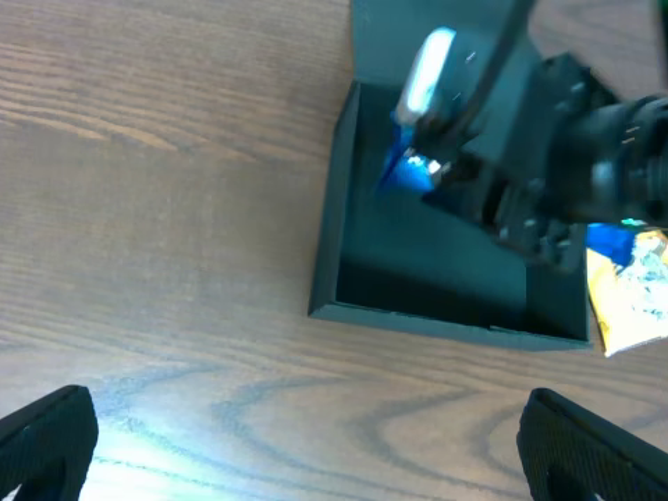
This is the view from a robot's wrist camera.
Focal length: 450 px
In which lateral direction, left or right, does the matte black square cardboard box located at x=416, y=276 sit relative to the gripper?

Should be right.

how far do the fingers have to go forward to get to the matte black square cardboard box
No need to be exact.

Roughly 28 cm.

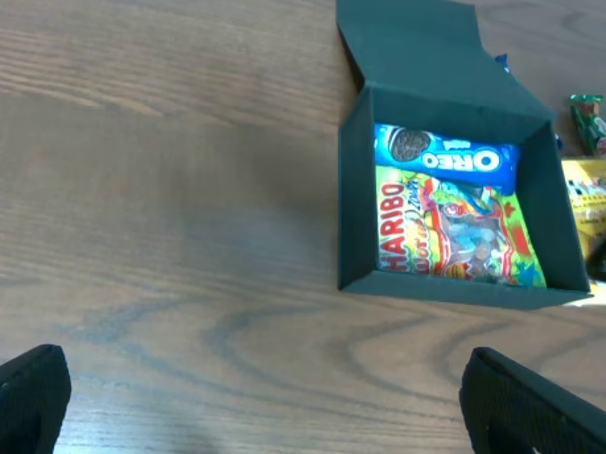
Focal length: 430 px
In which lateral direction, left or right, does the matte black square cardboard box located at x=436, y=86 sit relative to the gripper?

Should be right.

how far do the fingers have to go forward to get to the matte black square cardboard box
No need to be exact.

Roughly 37 cm.

